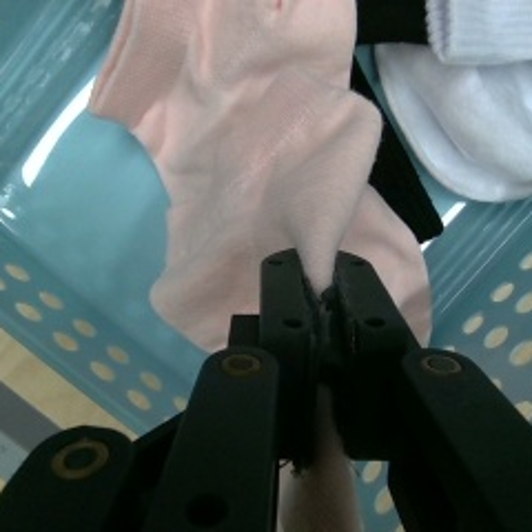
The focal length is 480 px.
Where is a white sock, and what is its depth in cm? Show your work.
Position in the image: (475, 114)
Opposite edges: (468, 67), (468, 196)
Apparent size = 196 - 67 = 129 px
Physical size ≈ 4.4 cm
Distance = focal length * physical size / apparent size = 480 * 4.4 / 129 = 16.4 cm
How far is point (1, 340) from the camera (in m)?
0.194
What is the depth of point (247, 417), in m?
0.062
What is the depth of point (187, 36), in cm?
15.4
